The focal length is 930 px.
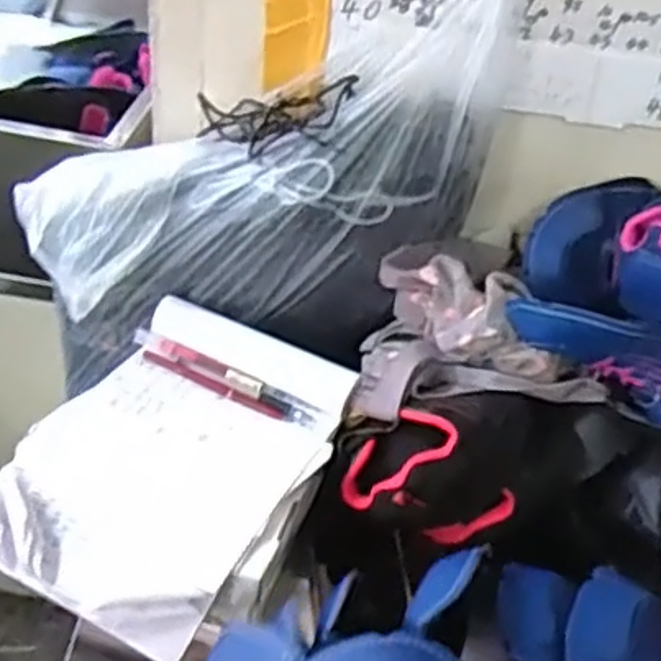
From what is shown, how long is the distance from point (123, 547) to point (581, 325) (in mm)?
376

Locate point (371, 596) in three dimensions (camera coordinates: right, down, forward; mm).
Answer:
(34, 215, 765)

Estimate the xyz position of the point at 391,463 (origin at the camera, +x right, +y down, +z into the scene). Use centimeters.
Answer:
(5.0, 10.8, 76.2)

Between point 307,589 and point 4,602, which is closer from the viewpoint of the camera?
point 307,589

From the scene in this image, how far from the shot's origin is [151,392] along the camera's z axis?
79.7 centimetres

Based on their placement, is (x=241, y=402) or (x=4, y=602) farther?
(x=4, y=602)

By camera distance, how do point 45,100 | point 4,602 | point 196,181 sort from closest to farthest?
point 196,181 < point 45,100 < point 4,602

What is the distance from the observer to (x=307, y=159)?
782 mm

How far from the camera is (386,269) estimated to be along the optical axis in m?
0.827

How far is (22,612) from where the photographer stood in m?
1.594

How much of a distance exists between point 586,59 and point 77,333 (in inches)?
21.71

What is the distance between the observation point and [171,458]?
753 mm

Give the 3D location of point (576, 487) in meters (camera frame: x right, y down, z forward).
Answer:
(0.205, 0.130, 0.773)

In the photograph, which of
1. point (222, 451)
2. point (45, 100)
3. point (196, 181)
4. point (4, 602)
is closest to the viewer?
point (222, 451)

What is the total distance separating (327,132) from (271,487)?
0.973 ft

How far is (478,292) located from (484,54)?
200mm

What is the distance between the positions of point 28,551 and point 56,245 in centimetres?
26.1

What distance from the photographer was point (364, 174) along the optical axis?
77.8 centimetres

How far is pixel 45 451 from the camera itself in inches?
28.86

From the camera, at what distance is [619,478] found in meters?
0.773

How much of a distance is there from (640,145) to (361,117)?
0.280 metres

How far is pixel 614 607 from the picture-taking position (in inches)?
25.45
